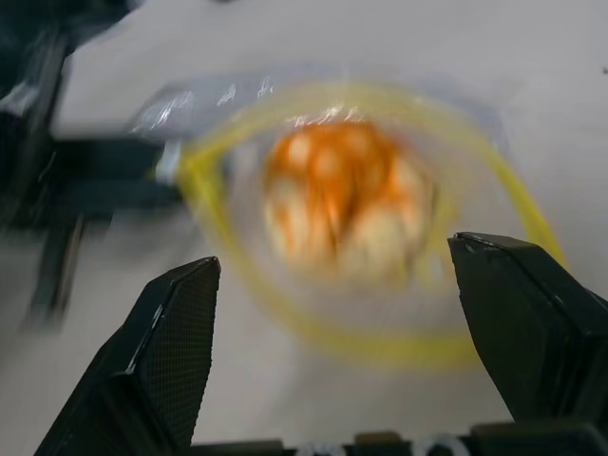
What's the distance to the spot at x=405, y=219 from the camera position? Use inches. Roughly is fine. 7
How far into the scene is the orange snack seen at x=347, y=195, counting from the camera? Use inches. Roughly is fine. 8
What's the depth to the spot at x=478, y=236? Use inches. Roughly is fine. 3
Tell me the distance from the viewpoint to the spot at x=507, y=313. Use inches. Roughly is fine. 3
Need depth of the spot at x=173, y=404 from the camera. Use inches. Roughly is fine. 3
